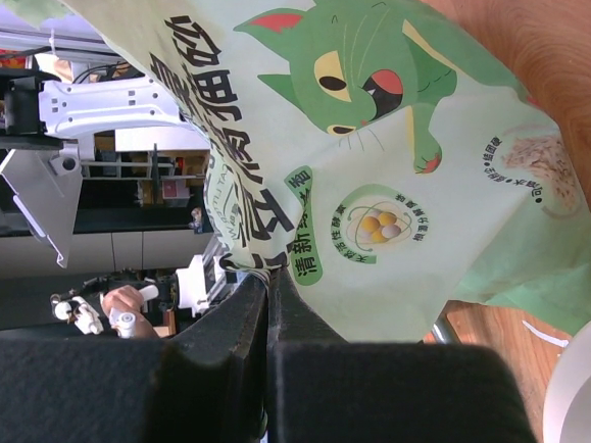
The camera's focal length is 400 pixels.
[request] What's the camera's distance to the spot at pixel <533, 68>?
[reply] 23.1 cm
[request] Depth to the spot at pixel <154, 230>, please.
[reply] 448.0 cm
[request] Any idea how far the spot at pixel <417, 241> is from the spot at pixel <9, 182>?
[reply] 65.8 cm
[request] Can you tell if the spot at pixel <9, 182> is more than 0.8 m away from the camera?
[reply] no
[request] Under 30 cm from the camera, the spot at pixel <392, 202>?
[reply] yes
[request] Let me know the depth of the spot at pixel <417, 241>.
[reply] 15.6 cm
